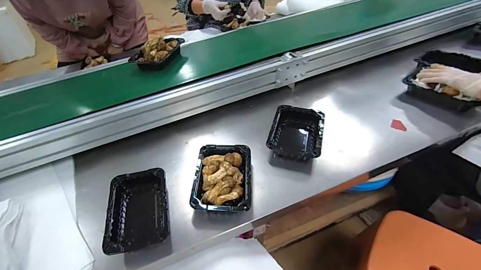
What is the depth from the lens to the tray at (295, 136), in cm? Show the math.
Edge pixels: (269, 130), (322, 139)
Physical span across the view ≈ 14.3 cm
Apparent span = √((322 - 269)² + (139 - 130)²) = 54 px
Focal length ≈ 240 px
Distance = focal length · physical span / apparent span = 240 · 14.3 / 54 = 63.6 cm
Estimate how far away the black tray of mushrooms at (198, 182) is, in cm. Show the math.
Edge pixels: (220, 145), (220, 212)
Physical span across the view ≈ 15.6 cm
Apparent span = 212 - 145 = 67 px
Distance = focal length · physical span / apparent span = 240 · 15.6 / 67 = 55.9 cm
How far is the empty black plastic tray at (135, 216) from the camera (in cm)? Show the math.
Edge pixels: (135, 172), (134, 250)
Physical span across the view ≈ 17.0 cm
Apparent span = √((135 - 134)² + (250 - 172)²) = 78 px
Distance = focal length · physical span / apparent span = 240 · 17.0 / 78 = 52.3 cm
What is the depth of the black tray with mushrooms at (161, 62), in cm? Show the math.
Edge pixels: (129, 62), (183, 38)
Physical span across the view ≈ 19.3 cm
Apparent span = √((183 - 129)² + (62 - 38)²) = 59 px
Distance = focal length · physical span / apparent span = 240 · 19.3 / 59 = 78.5 cm
